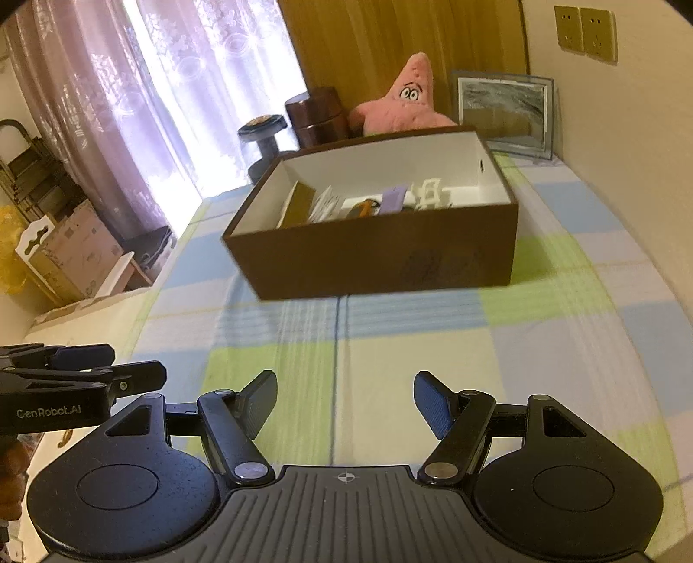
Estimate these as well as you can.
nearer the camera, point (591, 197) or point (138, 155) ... Point (591, 197).
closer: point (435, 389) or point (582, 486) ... Point (582, 486).
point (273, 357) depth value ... 38 centimetres.
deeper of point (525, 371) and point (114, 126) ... Point (114, 126).
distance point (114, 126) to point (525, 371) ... 206 centimetres.
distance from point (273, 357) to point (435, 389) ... 30 centimetres.
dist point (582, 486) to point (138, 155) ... 204 centimetres.
